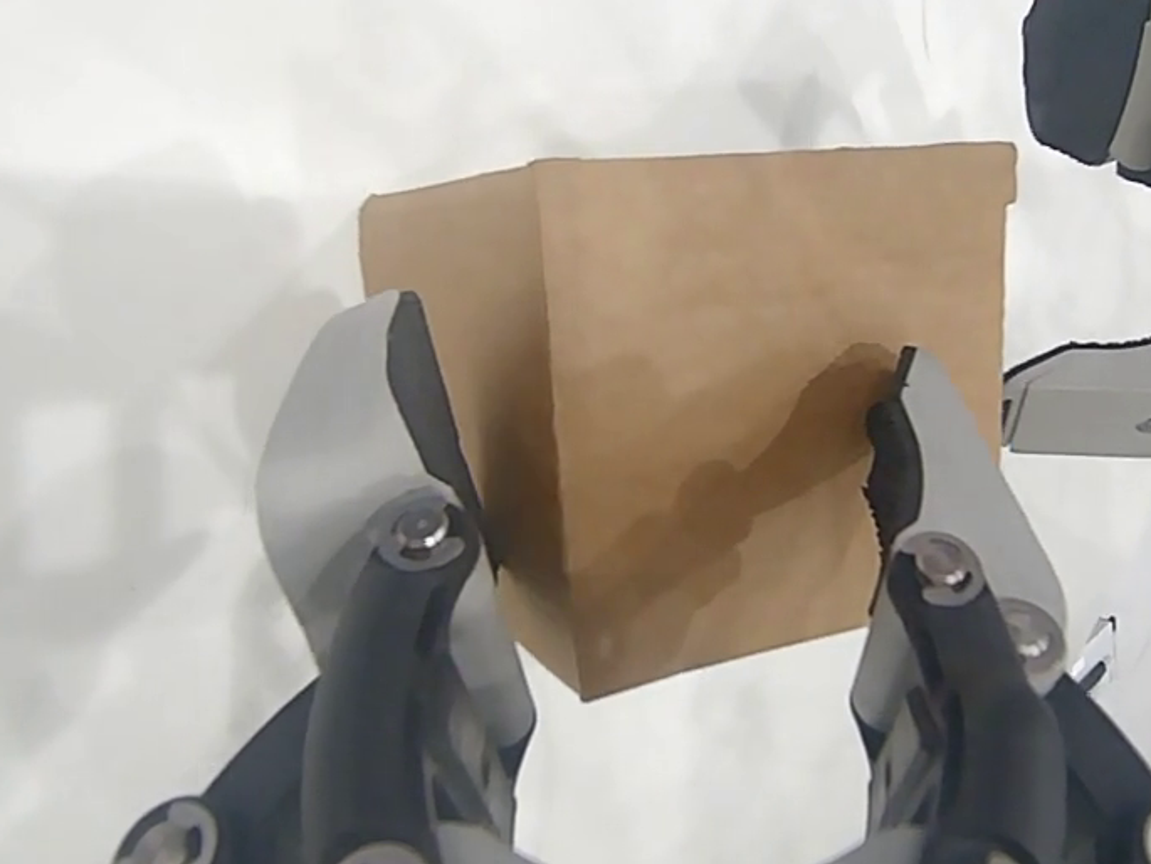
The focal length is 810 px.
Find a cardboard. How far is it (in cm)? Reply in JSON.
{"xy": [664, 347], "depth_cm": 11.3}
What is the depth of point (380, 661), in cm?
7.7
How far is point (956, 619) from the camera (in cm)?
8.5
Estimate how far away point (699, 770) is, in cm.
24.1
